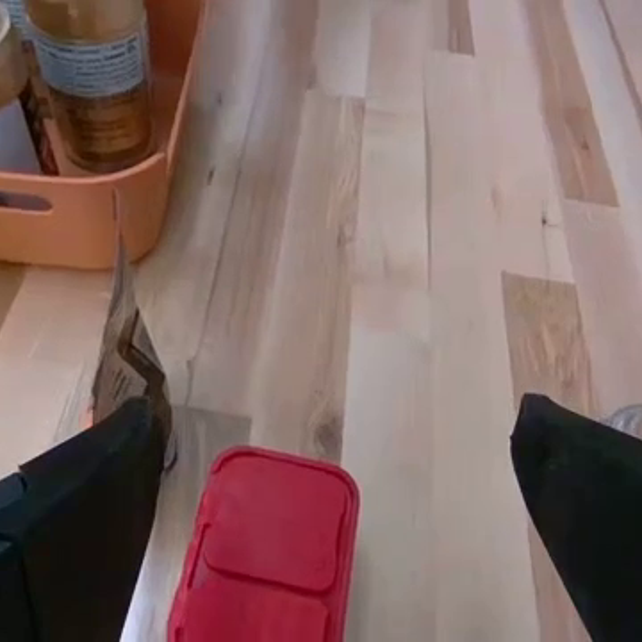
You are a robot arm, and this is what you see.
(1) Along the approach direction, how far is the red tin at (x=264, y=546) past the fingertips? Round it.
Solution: about 0.04m
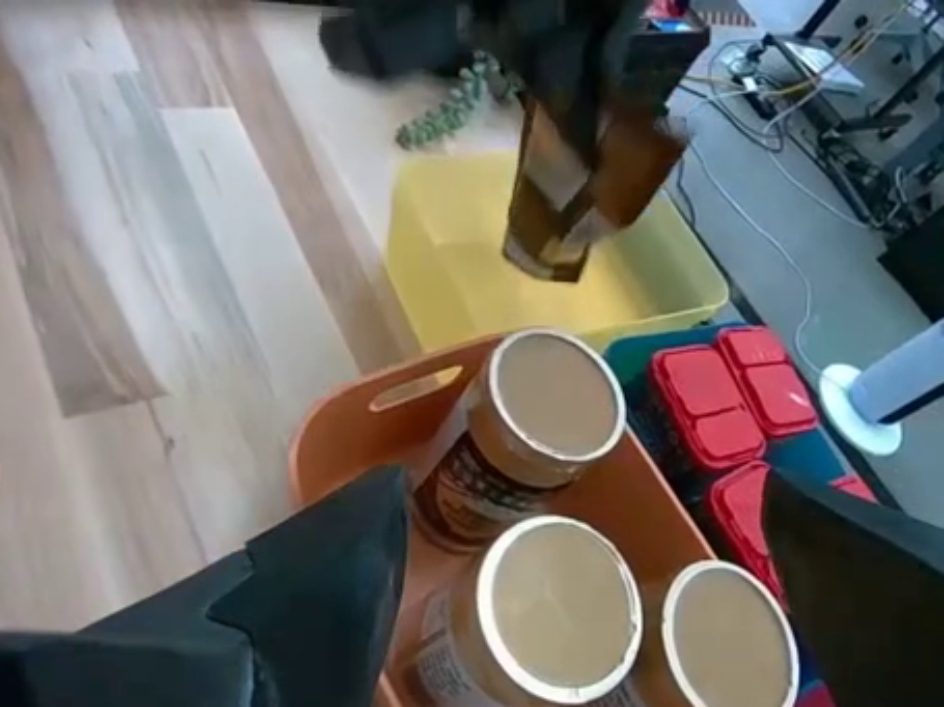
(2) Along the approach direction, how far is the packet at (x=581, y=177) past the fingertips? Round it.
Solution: about 0.24m
